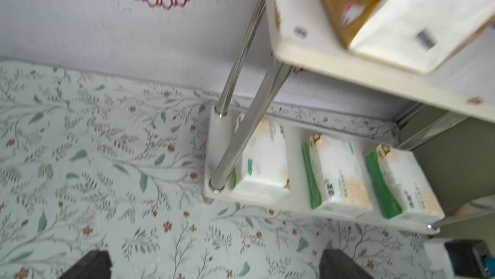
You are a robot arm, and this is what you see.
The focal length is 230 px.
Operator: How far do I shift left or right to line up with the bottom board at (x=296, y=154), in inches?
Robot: right 6.3
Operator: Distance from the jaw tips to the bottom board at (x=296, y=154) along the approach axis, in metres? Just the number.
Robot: 0.357
